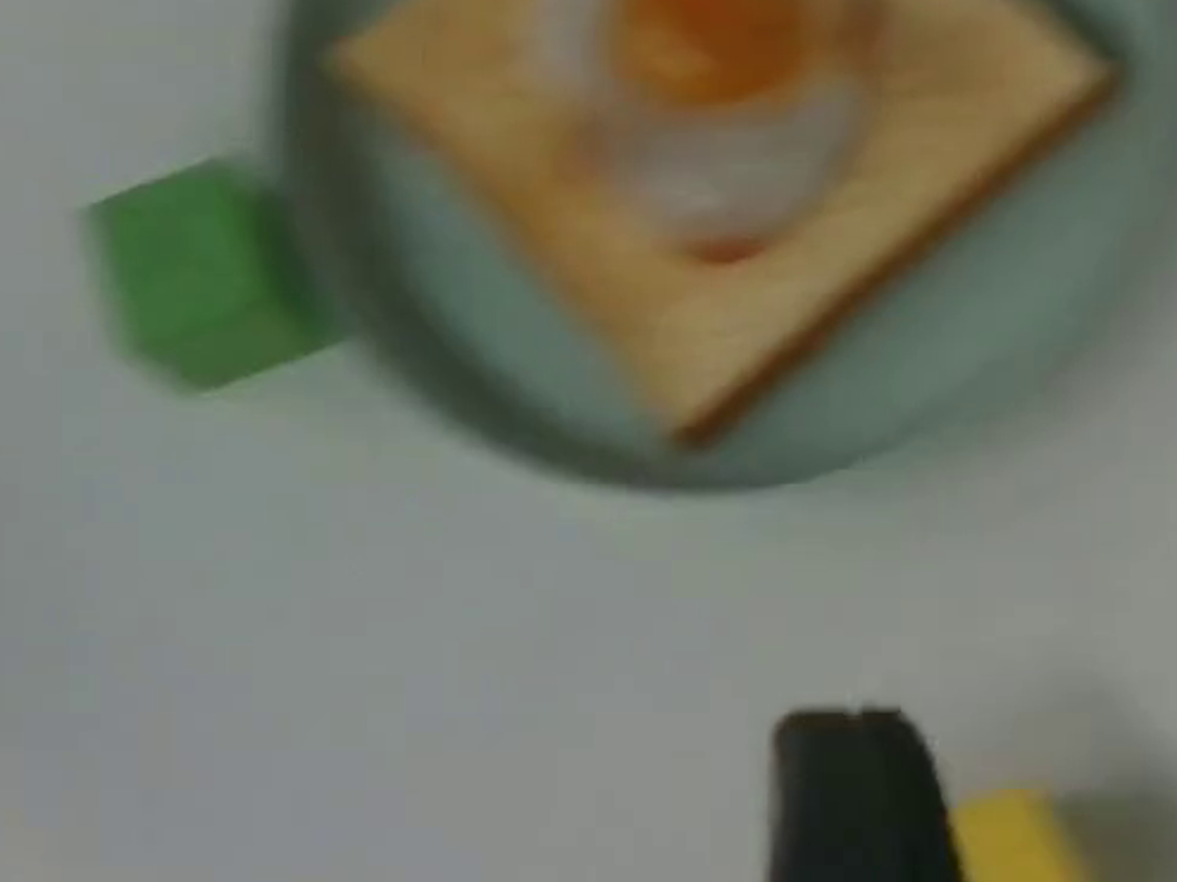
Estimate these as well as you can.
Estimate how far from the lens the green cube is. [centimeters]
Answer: Roughly 44.5 cm
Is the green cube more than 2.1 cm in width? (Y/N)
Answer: Y
